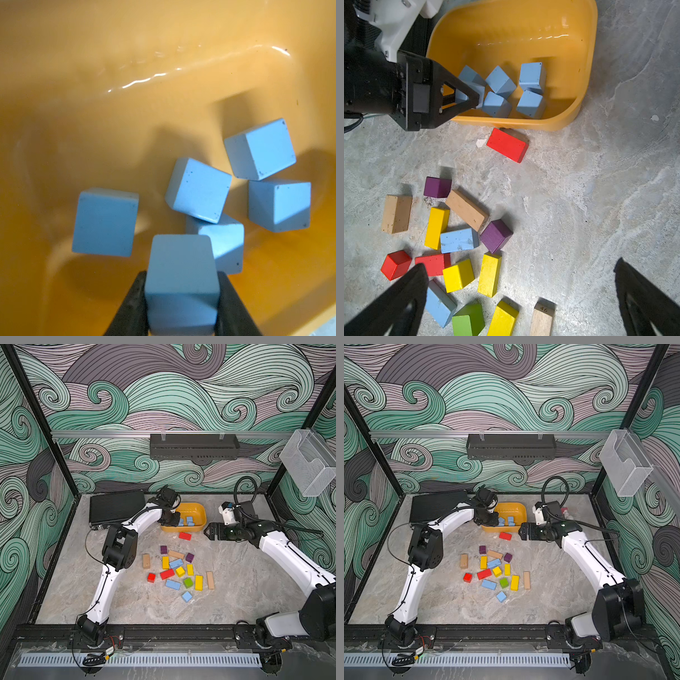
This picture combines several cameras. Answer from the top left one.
**Question:** Range to the sixth cube at pixel column 179, row 255?
[A] 0.078 m
[B] 0.039 m
**Answer:** [A] 0.078 m

**Question:** Range to pixel column 242, row 196?
[A] 0.395 m
[B] 0.147 m
[C] 0.649 m
[D] 0.241 m
**Answer:** [B] 0.147 m

**Question:** Range to pixel column 262, row 28?
[A] 0.072 m
[B] 0.131 m
**Answer:** [B] 0.131 m

**Question:** Range to pixel column 227, row 64?
[A] 0.045 m
[B] 0.026 m
[C] 0.081 m
[D] 0.143 m
**Answer:** [D] 0.143 m

